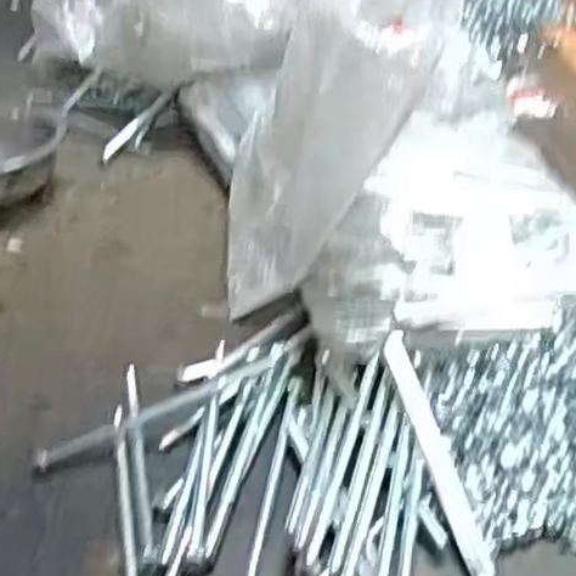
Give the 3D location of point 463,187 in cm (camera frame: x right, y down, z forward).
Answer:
(15.3, -8.8, 73.4)

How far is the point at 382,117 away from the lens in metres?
0.594

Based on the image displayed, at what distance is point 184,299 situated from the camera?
0.785 metres

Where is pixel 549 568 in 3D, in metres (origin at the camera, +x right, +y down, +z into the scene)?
(0.170, 0.182, 0.545)

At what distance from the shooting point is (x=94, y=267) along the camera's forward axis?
0.824 m

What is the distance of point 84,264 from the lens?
82.9 cm

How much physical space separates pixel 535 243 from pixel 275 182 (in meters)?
0.228

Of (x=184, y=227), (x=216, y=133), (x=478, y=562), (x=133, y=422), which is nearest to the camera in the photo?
(x=478, y=562)

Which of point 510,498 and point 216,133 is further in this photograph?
point 216,133

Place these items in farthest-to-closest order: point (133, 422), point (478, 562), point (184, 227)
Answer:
point (184, 227) > point (133, 422) > point (478, 562)

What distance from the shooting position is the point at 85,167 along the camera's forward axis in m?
0.974

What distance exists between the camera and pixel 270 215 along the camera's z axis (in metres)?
0.742

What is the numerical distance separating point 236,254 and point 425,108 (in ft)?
0.772

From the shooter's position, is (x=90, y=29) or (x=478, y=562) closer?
(x=478, y=562)

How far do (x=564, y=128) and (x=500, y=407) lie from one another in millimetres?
529

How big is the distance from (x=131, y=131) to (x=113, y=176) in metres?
0.067

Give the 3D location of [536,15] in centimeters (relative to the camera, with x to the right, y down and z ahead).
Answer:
(38.3, -42.0, 129.3)

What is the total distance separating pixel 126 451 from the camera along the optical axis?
0.627 metres

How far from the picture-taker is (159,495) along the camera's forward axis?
0.592 metres

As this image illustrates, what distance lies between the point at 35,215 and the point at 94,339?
0.760 feet

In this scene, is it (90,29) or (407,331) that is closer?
(407,331)

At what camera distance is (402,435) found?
1.988 feet

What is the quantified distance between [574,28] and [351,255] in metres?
0.789
